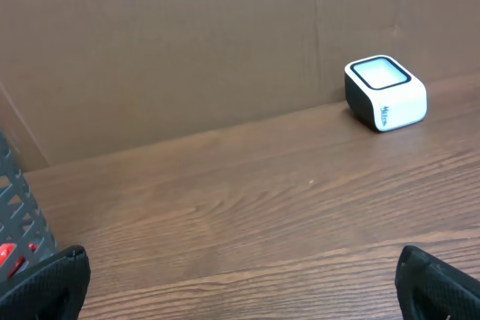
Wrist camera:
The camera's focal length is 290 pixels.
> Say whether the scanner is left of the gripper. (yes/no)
no
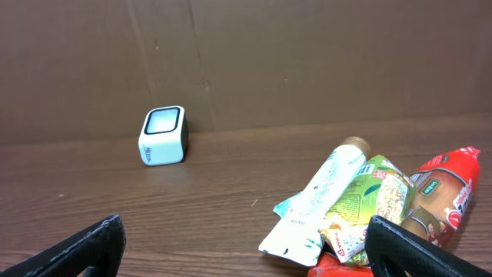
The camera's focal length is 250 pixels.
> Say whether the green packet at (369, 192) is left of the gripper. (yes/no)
no
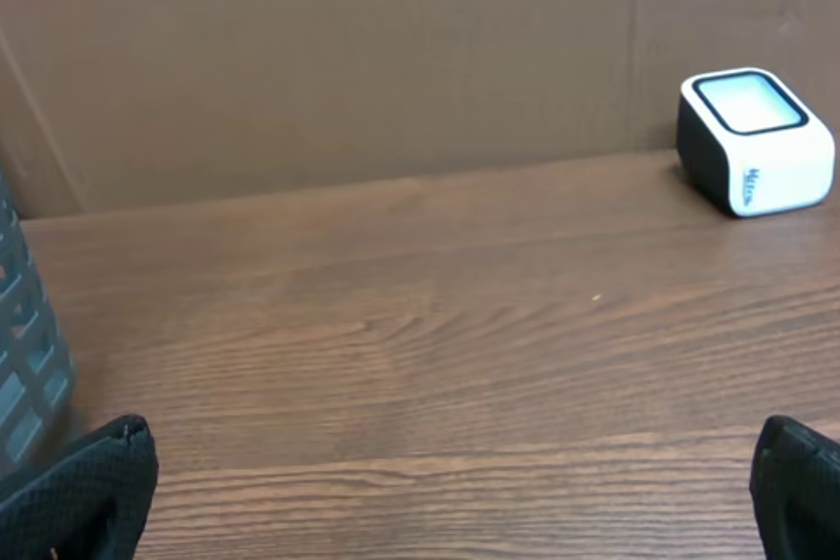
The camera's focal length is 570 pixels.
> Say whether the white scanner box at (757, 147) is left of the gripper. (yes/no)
no
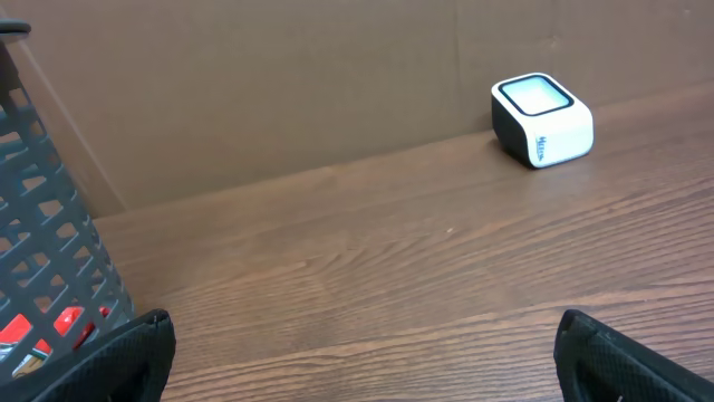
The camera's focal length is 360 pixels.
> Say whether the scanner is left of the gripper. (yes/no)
no
